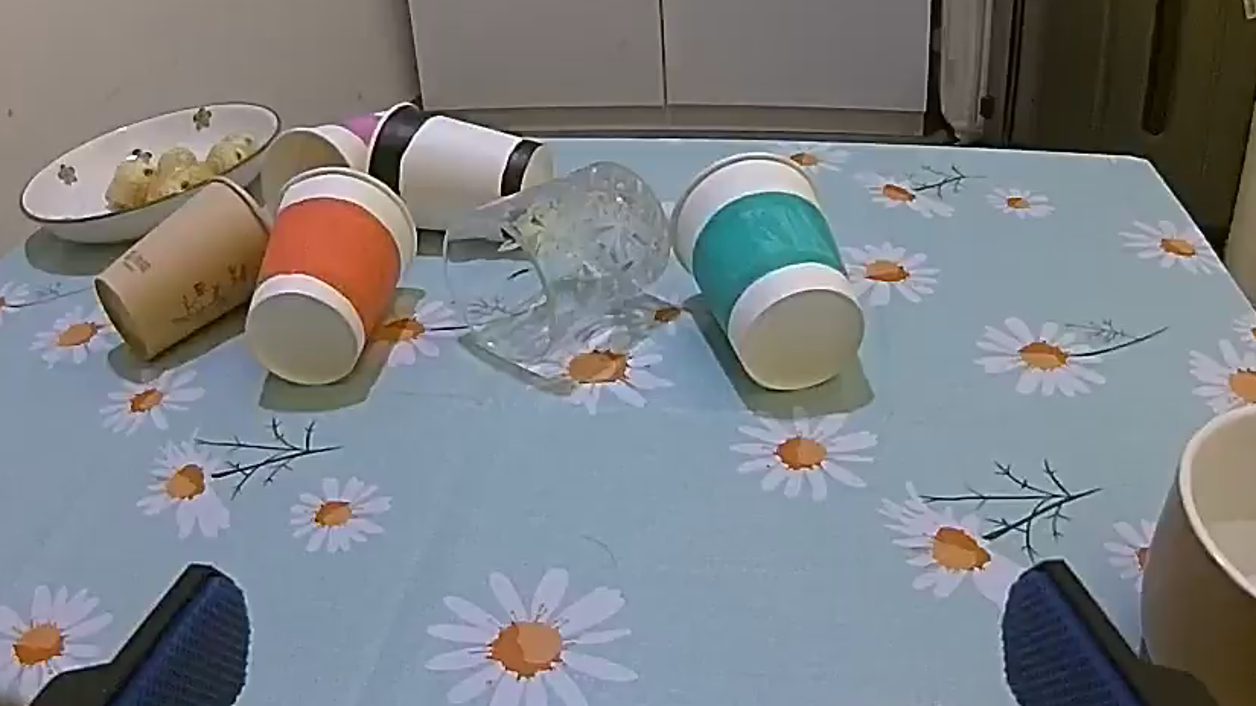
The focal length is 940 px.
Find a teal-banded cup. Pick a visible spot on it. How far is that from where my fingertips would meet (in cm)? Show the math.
Where the fingertips would meet: at (628, 577), depth ≈ 12.9 cm
Teal-banded cup: at (754, 238), depth ≈ 38.9 cm
Ahead = object depth - fingertip depth = 38.9 - 12.9 = 26.0 cm
Right of the fingertips ≈ 5.5 cm
Down from the fingertips ≈ -7.1 cm
Distance = √(ahead² + right² + down²) = √(26.0² + 5.5² + (-7.1)²) = 27.5 cm
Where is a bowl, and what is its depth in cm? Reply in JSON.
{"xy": [69, 190], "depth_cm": 62.5}
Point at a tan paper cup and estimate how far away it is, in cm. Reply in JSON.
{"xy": [188, 273], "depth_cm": 43.7}
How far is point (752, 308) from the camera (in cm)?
36.9
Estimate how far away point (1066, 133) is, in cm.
117.7
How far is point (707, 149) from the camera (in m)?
0.625
